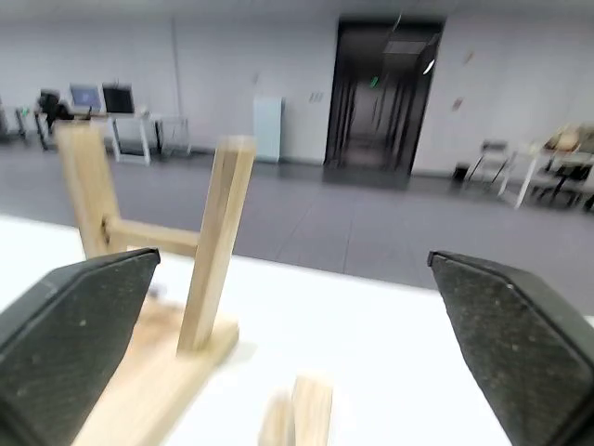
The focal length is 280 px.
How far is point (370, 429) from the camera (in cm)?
24.9
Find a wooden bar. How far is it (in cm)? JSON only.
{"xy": [128, 232], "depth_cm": 27.7}
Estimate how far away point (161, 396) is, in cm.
24.0
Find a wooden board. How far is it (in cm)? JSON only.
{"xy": [312, 395], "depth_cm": 27.4}
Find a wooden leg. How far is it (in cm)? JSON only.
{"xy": [236, 152], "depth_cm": 21.2}
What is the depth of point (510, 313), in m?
0.061
